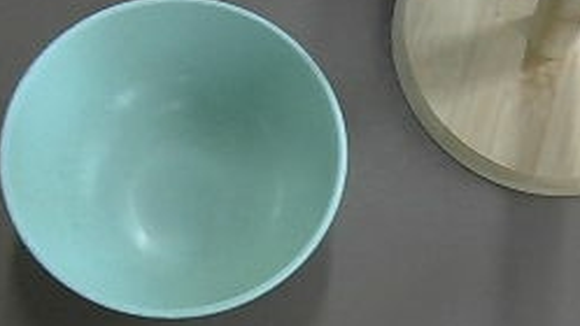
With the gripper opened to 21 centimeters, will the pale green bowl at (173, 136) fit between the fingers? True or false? True.
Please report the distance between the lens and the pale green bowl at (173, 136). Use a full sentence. Relative to the camera, the pale green bowl at (173, 136) sits at a depth of 47.2 centimeters.
